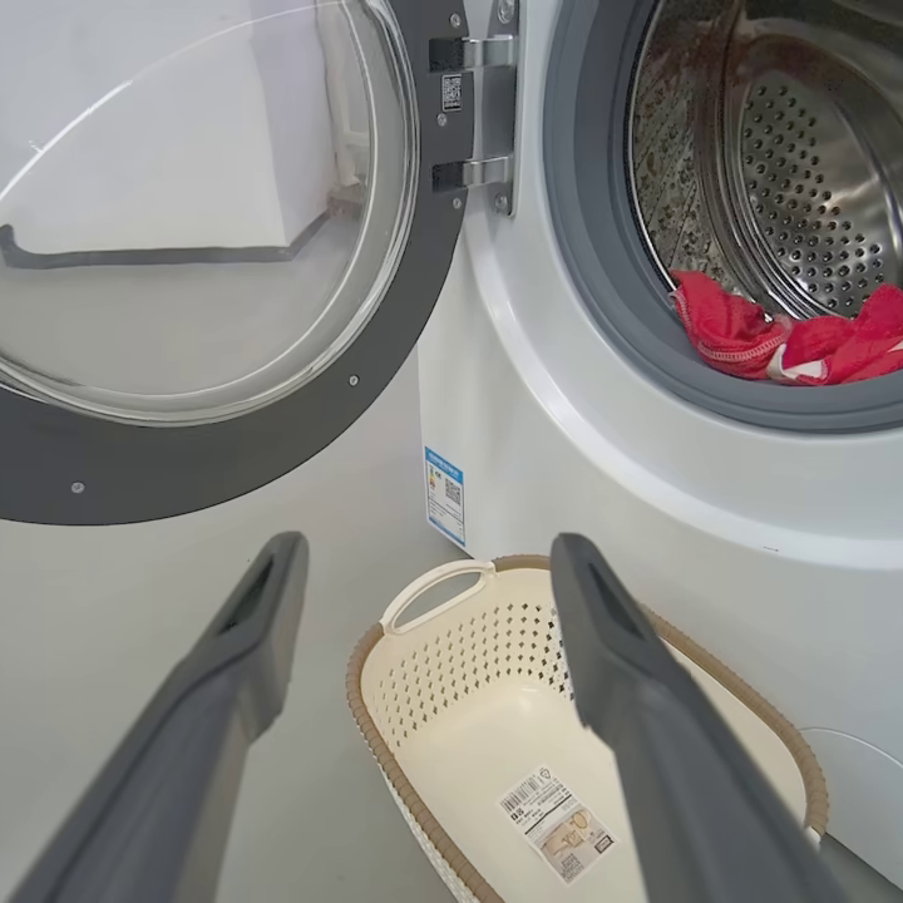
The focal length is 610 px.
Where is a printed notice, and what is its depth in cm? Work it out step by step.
Location: (541, 807)
Edge pixels: (532, 844), (579, 803)
Apparent size = √((579 - 532)² + (844 - 803)²) = 62 px
Real size ≈ 5.3 cm
Depth = focal length × real size / apparent size = 610 × 5.3 / 62 = 52.1 cm
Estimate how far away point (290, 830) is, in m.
0.52
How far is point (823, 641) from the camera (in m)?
0.40
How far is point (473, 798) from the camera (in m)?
0.53
